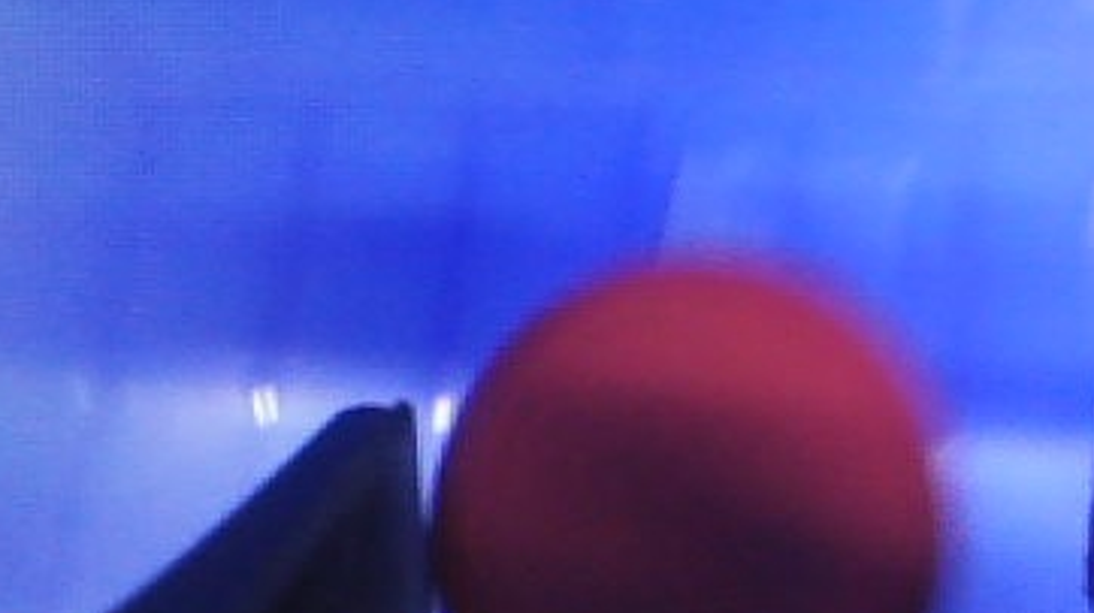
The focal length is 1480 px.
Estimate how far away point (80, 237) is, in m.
0.199
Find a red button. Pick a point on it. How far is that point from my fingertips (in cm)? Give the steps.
Where the fingertips would meet: at (766, 500), depth ≈ 11.7 cm
Red button: at (687, 529), depth ≈ 10.9 cm
Forward = object depth - fingertip depth = 10.9 - 11.7 = -0.8 cm
Right of the fingertips ≈ -0.6 cm
Down from the fingertips ≈ 0.0 cm
Straight-line distance = sqrt(forward^2 + right^2 + down^2) = sqrt((-0.8)^2 + (-0.6)^2 + 0.0^2) = 1.0 cm
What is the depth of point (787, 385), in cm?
11.3
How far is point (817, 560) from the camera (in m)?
0.108
